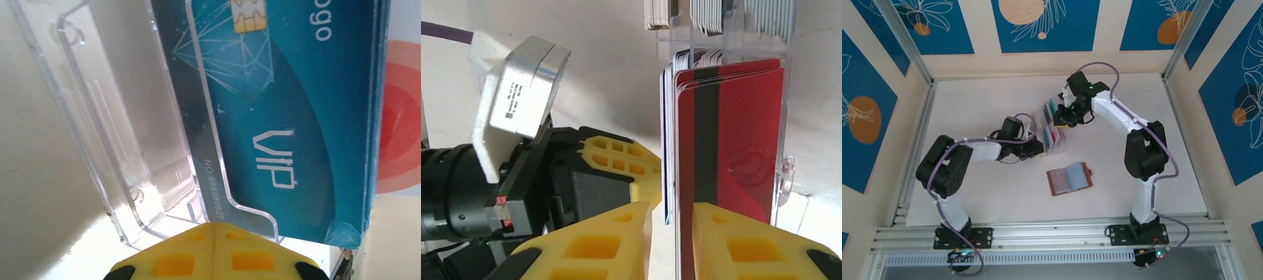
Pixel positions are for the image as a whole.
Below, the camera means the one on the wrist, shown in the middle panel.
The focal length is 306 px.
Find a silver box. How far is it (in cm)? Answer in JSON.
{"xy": [510, 102], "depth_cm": 14.3}
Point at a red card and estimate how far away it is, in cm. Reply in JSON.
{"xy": [747, 138], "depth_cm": 10.6}
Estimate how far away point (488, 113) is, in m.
0.145
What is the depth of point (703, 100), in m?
0.095
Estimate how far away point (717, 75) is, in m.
0.097
